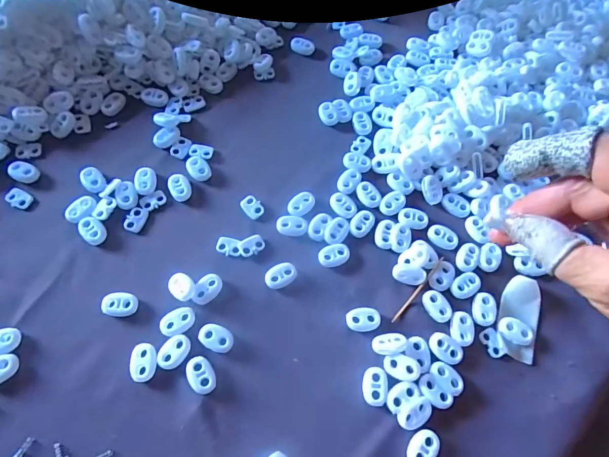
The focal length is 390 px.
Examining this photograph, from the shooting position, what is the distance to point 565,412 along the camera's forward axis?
247 millimetres

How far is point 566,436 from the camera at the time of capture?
24.1cm

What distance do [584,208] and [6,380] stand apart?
34.2 centimetres

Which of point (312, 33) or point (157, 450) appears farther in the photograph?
point (312, 33)

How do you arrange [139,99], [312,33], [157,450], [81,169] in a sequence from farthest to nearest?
[312,33], [139,99], [81,169], [157,450]

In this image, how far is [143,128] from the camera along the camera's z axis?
0.319 meters

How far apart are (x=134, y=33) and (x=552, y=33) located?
0.361m

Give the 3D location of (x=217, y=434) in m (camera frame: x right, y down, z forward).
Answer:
(-0.052, 0.123, 0.235)

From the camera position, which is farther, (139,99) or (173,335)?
(139,99)

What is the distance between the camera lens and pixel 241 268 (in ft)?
0.910

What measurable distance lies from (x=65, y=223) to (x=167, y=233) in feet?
0.235

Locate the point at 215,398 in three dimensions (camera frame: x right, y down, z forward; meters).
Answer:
(-0.055, 0.104, 0.242)

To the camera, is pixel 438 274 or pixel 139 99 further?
pixel 139 99

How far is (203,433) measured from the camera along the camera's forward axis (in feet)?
0.770

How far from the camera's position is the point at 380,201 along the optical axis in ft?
0.983

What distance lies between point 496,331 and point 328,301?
0.115 metres

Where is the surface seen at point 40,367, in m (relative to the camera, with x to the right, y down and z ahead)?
(-0.165, 0.086, 0.245)

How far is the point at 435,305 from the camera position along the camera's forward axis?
0.880 ft

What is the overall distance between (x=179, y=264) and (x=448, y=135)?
0.734 ft

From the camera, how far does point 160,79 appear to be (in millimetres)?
329

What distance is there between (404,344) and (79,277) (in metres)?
0.222

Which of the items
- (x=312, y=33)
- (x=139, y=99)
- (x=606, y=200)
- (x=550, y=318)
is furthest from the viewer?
(x=312, y=33)

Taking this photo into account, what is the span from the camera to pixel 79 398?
0.238 m
